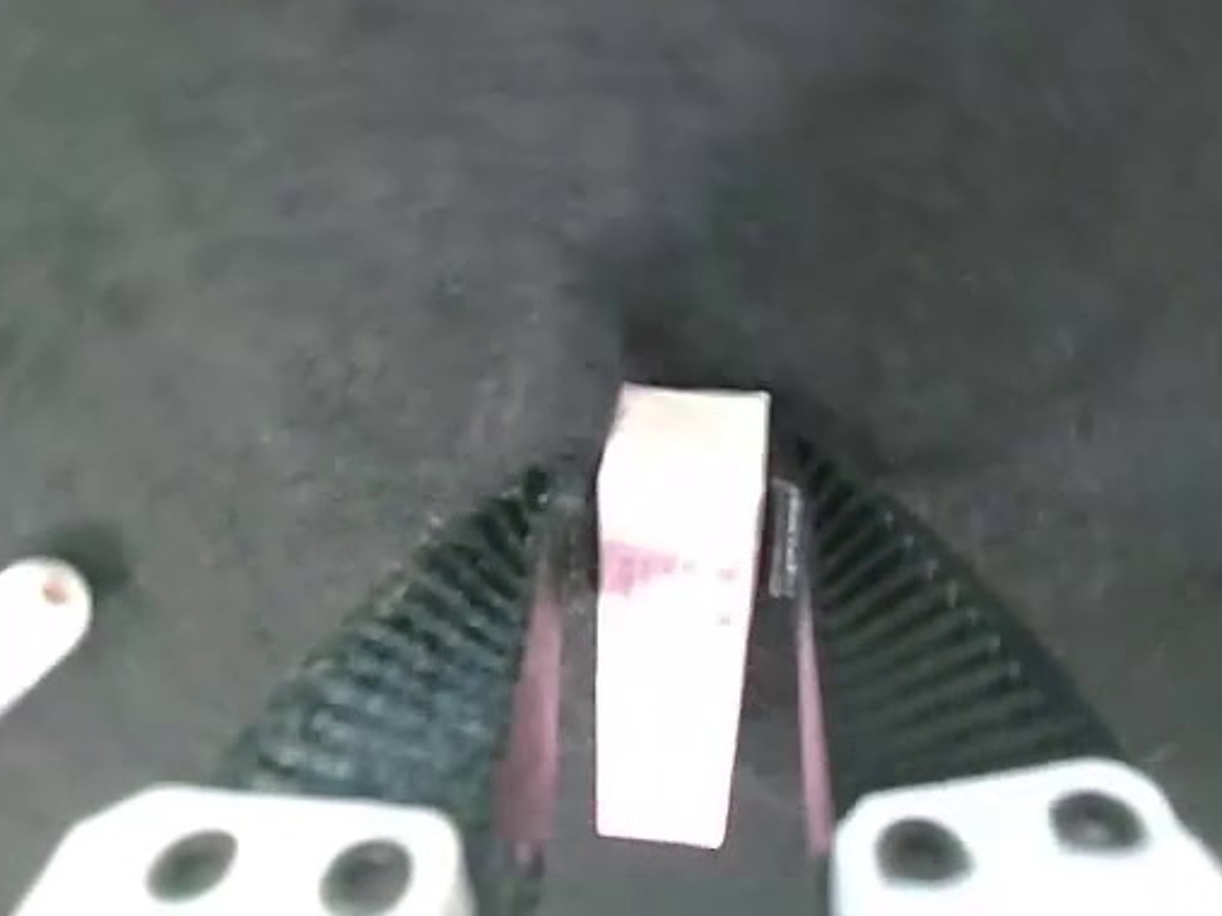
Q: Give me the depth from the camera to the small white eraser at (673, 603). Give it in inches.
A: Somewhere near 4.6 inches.
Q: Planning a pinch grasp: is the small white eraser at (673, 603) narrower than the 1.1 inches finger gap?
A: yes
